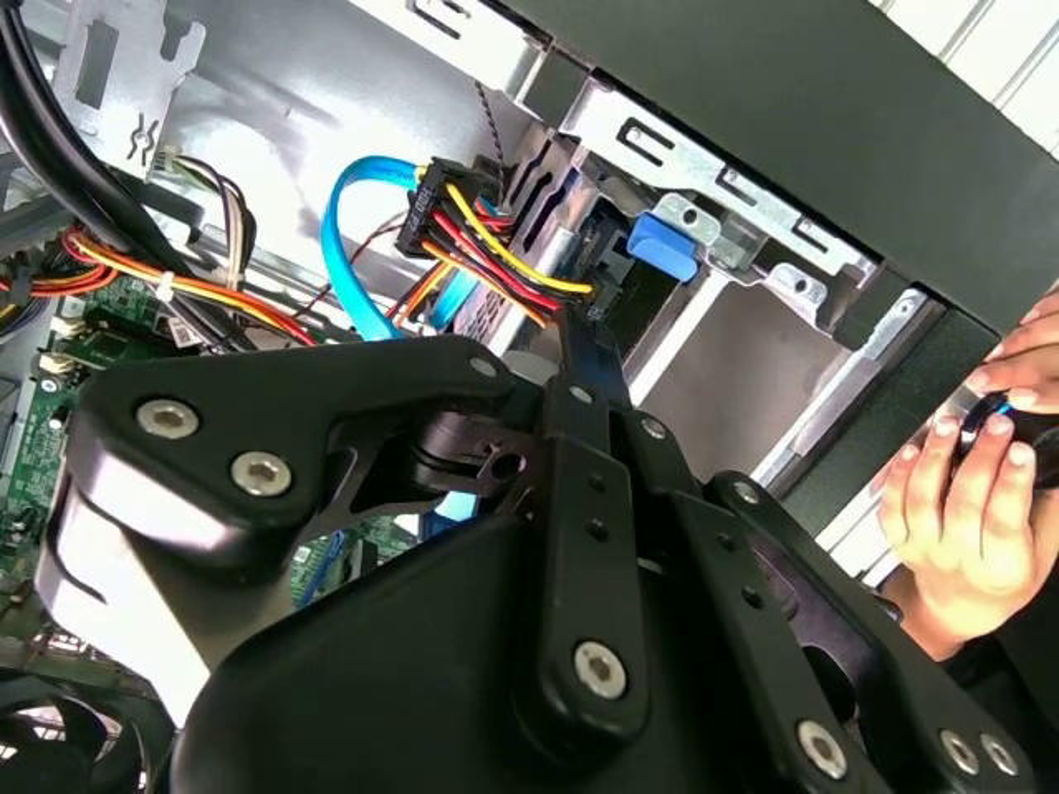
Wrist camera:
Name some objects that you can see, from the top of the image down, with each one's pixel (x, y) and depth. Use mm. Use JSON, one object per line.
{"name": "black power connector", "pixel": [480, 181], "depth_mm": 157}
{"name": "multicolored wire bundle", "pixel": [240, 224], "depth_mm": 237}
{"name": "multicolored wire bundle", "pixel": [467, 239], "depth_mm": 157}
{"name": "blue plastic latch", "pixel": [651, 240], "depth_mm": 149}
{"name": "multicolored wire bundle", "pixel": [100, 277], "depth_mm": 255}
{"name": "black computer fan", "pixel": [55, 736], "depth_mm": 311}

